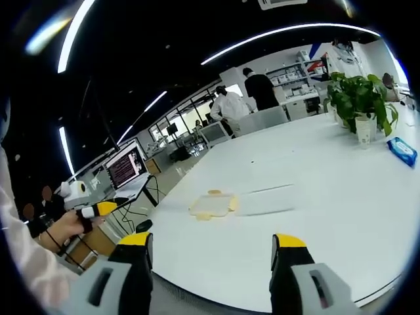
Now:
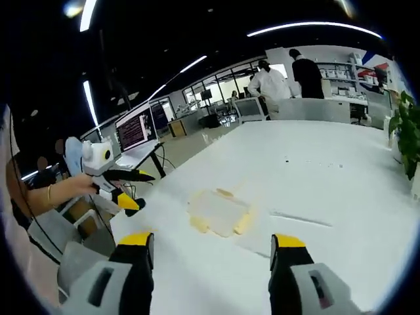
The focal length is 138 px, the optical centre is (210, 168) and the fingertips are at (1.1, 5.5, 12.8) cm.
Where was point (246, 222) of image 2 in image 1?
[235, 202]
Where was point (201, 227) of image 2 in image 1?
[206, 217]
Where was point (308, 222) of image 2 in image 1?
[276, 189]
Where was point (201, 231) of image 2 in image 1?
[206, 220]
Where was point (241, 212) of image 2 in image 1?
[229, 199]
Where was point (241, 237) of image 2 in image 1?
[235, 212]
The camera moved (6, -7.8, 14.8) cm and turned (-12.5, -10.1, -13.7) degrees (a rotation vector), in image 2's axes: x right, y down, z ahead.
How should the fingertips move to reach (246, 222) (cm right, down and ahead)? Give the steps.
Match in image 1: (235, 202)
Lens distortion: small
Corrected for the turn = (235, 202) rotated by (12.5, 10.1, 13.7) degrees = (254, 180)
Shift in y = 180 - 222 = -42 px
Pixels from centre = 180 - 168 = 12 px
Depth = (focal length * move down - pixels from centre * move ahead) / shift = (138 * (-7.8) - 12 * 14.8) / (-42) = (-1076.4 - 177.6) / (-42) = -1254 / (-42) = 29.9 cm
Right of the camera ~ 8.5 cm
Down from the camera ~ 12.7 cm
Offset = (right, down, depth) - fingertips = (8.5, 12.7, 29.9) - (1.1, 5.5, 12.8) = (7.4, 7.2, 17.1) cm
Between the fingers? no
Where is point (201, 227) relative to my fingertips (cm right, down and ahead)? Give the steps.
Match in image 1: (206, 217)
Lens distortion: small
Corrected for the turn = (206, 217) rotated by (12.5, 10.1, 13.7) degrees = (222, 186)
Shift in y = 186 - 227 = -41 px
Pixels from centre = 186 - 168 = 18 px
Depth = (focal length * move down - pixels from centre * move ahead) / shift = (138 * (-7.8) - 18 * 14.8) / (-41) = (-1076.4 - 266.4) / (-41) = -1342.8 / (-41) = 32.8 cm
Right of the camera ~ -2.2 cm
Down from the camera ~ 15.1 cm
Offset = (right, down, depth) - fingertips = (-2.2, 15.1, 32.8) - (1.1, 5.5, 12.8) = (-3.3, 9.6, 20.0) cm
Between the fingers? no
